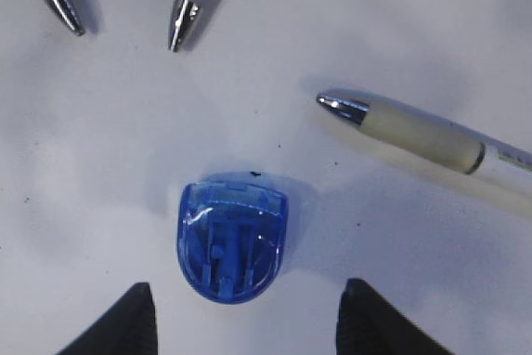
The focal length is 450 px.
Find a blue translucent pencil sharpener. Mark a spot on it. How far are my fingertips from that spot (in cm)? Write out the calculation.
Where the fingertips would meet: pixel (243, 293), depth ≈ 12.1 cm
Blue translucent pencil sharpener: pixel (232, 224), depth ≈ 15.2 cm
Forward = object depth - fingertip depth = 15.2 - 12.1 = 3.1 cm
Right of the fingertips ≈ -0.4 cm
Down from the fingertips ≈ -1.7 cm
Total distance = √(forward² + right² + down²) = √(3.1² + (-0.4)² + (-1.7)²) = 3.6 cm
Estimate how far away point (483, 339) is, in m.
0.174
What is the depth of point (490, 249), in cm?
16.5
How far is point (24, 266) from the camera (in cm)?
17.8
